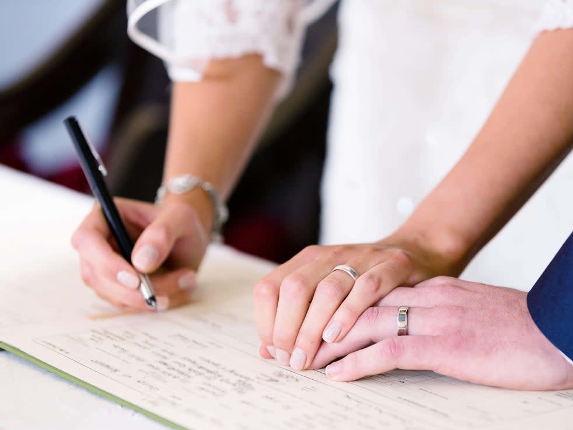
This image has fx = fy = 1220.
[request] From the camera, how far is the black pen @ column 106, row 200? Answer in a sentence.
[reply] In this image, the depth of the black pen @ column 106, row 200 is roughly 76.6 centimeters.
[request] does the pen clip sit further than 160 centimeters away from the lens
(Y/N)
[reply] N
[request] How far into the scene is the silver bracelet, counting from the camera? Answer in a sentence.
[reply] The camera depth at the silver bracelet is 86.8 centimeters.
